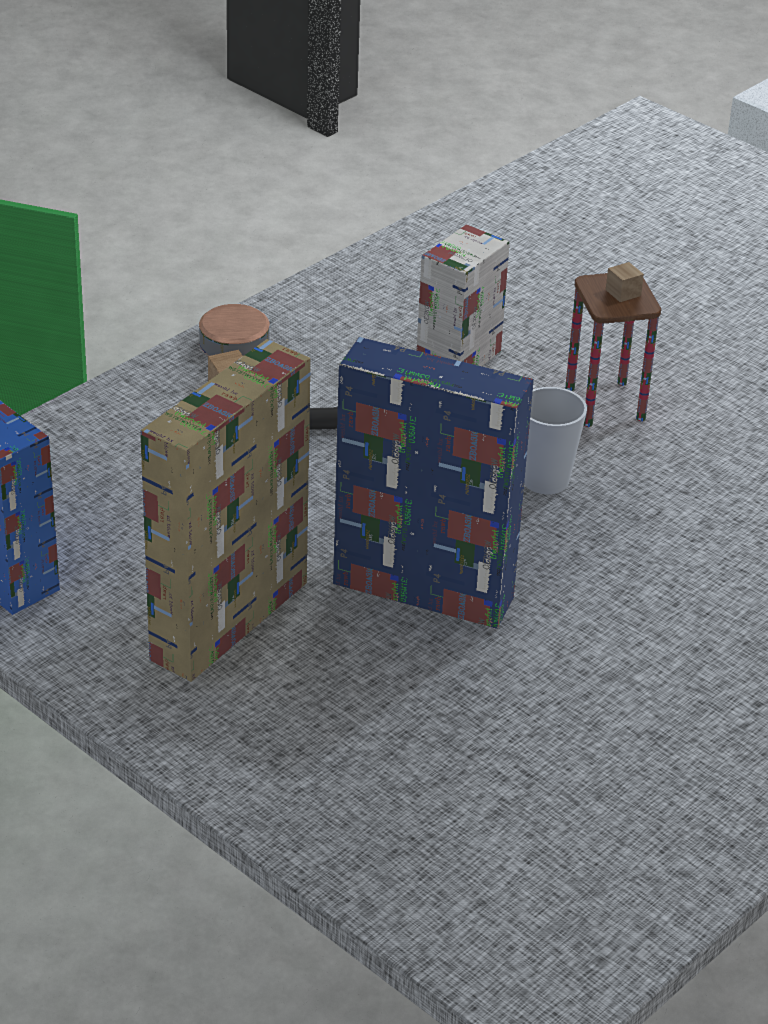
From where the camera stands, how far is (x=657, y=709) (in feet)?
7.44

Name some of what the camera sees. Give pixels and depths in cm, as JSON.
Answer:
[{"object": "box", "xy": [226, 507], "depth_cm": 219.9}]

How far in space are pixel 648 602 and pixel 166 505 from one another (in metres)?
0.56

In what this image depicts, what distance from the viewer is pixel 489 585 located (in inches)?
91.50

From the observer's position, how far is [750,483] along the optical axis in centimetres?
256.9

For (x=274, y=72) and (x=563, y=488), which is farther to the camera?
(x=274, y=72)

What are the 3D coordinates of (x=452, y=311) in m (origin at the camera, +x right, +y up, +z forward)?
(0.080, 0.235, 2.648)

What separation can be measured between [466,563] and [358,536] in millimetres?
119

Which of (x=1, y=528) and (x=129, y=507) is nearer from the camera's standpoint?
(x=1, y=528)

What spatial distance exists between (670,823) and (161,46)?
334.1 centimetres

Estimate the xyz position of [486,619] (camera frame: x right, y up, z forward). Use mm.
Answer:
(107, -112, 2353)

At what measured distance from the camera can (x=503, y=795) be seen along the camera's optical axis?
216.5 cm

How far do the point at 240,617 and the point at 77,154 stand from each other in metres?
2.59

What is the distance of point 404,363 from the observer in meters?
2.23

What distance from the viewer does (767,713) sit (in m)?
2.27

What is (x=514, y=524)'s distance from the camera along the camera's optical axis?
2.31 m

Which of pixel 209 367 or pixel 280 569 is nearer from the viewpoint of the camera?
pixel 280 569

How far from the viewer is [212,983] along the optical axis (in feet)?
9.78
